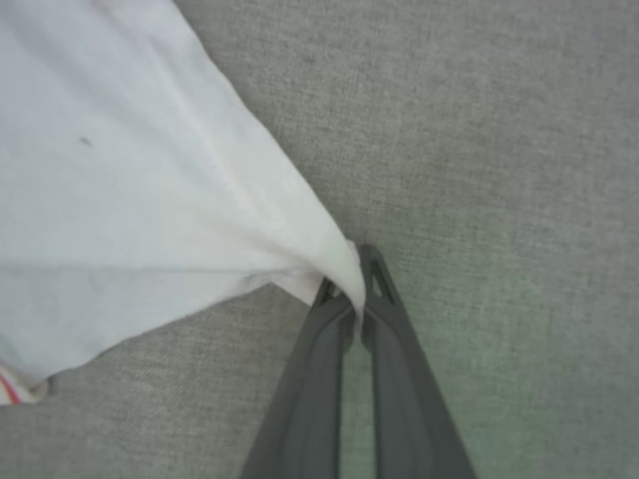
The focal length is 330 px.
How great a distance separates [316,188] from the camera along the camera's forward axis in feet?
0.329

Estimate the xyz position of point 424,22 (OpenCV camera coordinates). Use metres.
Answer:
(0.034, -0.071, 0.101)

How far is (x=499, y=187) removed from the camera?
0.100 meters

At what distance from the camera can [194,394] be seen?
0.102 m

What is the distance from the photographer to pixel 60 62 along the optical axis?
96 millimetres

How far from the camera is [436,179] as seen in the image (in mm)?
100

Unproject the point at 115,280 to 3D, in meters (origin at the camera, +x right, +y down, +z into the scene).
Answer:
(-0.059, 0.012, 0.099)

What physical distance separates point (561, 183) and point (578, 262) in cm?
2.7

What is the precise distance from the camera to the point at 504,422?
0.325 feet

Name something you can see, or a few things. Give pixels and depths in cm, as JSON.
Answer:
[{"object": "white sleeve", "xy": [96, 199], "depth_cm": 9.8}]

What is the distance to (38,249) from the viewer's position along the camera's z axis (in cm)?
9.8

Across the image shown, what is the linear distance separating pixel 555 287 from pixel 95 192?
14.4cm

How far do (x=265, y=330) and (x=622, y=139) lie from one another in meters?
0.137

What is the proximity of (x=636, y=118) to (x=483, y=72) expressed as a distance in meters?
0.059

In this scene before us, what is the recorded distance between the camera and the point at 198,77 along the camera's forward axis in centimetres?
9.7
